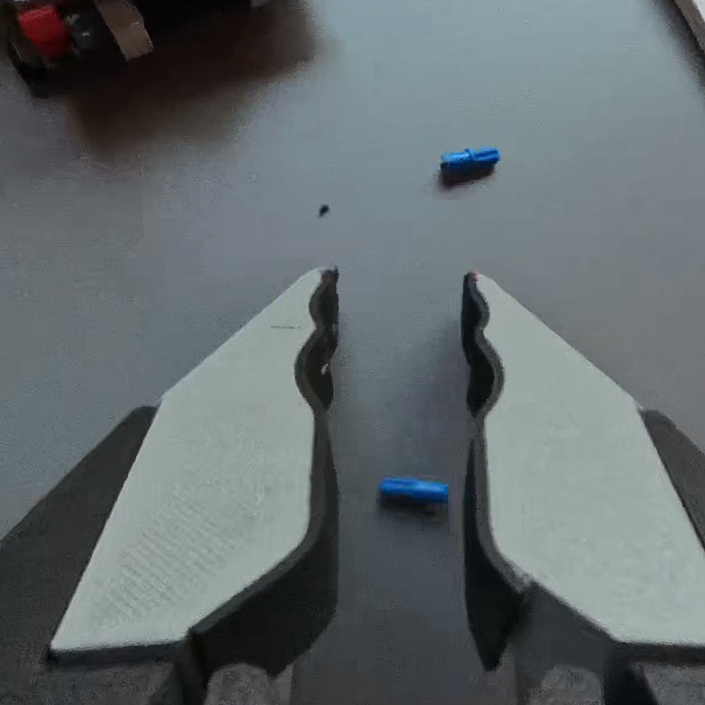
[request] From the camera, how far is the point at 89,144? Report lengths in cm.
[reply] 16.6
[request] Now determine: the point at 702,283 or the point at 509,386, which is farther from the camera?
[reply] point at 702,283
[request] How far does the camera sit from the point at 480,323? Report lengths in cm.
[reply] 12.2
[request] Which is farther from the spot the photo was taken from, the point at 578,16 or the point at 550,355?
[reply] point at 578,16
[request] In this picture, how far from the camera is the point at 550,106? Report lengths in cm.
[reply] 17.1
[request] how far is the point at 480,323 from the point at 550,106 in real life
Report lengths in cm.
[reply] 8.6
